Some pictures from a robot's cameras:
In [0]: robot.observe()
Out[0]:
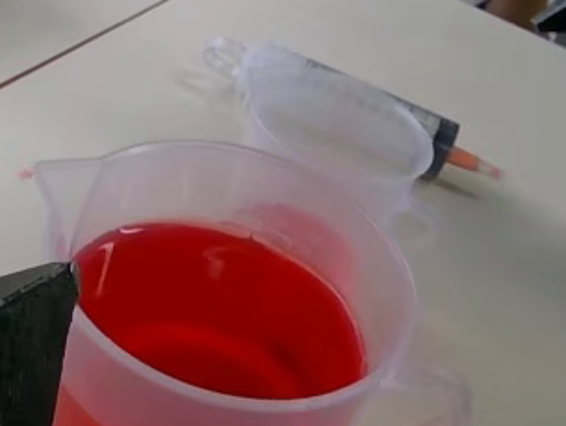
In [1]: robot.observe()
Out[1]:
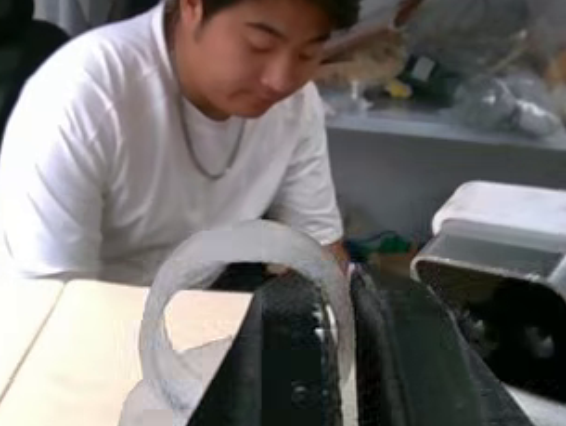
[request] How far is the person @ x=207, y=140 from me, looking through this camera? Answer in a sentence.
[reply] The estimated depth of the person @ x=207, y=140 from the camera is 0.901 m.
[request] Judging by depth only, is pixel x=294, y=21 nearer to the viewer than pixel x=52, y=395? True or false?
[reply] false
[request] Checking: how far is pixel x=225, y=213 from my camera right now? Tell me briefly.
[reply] The camera sees pixel x=225, y=213 at a depth of 0.962 m.
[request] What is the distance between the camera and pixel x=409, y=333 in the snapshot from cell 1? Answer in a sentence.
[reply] The camera depth at pixel x=409, y=333 in the snapshot from cell 1 is 0.078 m.
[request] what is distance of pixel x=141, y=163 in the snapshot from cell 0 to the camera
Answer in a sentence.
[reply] In camera coordinates, pixel x=141, y=163 in the snapshot from cell 0 has a depth of 0.205 m.
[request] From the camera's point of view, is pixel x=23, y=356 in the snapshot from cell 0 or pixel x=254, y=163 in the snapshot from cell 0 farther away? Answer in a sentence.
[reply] From the camera's viewpoint, the farther of pixel x=254, y=163 in the snapshot from cell 0 and pixel x=23, y=356 in the snapshot from cell 0 is pixel x=254, y=163 in the snapshot from cell 0.
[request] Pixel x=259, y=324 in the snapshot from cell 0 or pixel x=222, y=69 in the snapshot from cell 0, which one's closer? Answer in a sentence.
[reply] Measured from the camera, the closer of pixel x=222, y=69 in the snapshot from cell 0 and pixel x=259, y=324 in the snapshot from cell 0 is pixel x=259, y=324 in the snapshot from cell 0.
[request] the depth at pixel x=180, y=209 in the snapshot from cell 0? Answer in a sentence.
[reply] Looking through the camera, pixel x=180, y=209 in the snapshot from cell 0 is about 0.218 m away.
